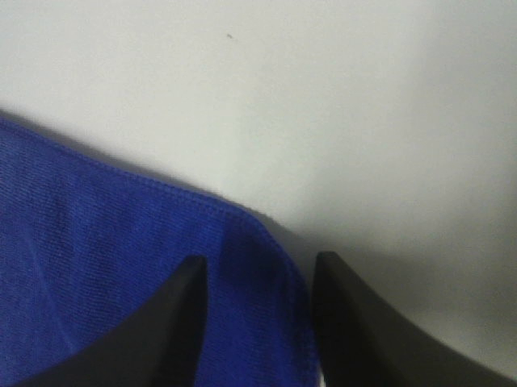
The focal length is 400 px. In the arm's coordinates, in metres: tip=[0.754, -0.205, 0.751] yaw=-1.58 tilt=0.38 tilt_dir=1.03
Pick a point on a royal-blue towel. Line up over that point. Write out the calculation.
Royal-blue towel: at (94, 233)
Where the gripper would land: (268, 271)
Gap right in the image ≈ -0.068 m
Gap up in the image ≈ 0.005 m
Image right, in the arm's axes = (cos(yaw), sin(yaw)) = (cos(-1.58), sin(-1.58)) = (-0.009, -1.000)
Image up, in the arm's axes = (-sin(yaw), cos(yaw)) = (1.000, -0.009)
Move = gap right · image right + gap up · image up = -0.068 · (-0.009, -1.000) + 0.005 · (1.000, -0.009) = (0.006, 0.068) m
Goal = tip + move = (0.754, -0.205) + (0.006, 0.068) = (0.760, -0.137) m
Distance to move = √(0.006² + 0.068²) = 0.068 m
Already lined up (within 0.02 m)? 0.068 ≥ 0.02, so no
